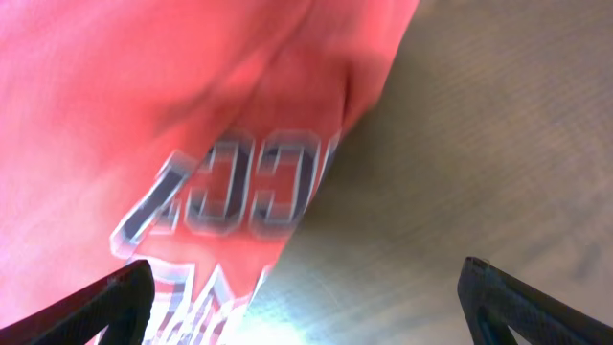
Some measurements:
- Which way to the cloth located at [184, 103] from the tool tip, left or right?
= left
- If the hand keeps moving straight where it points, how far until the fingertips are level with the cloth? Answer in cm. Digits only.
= 9.9
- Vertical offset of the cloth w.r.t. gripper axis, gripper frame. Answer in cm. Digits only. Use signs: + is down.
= -3.4
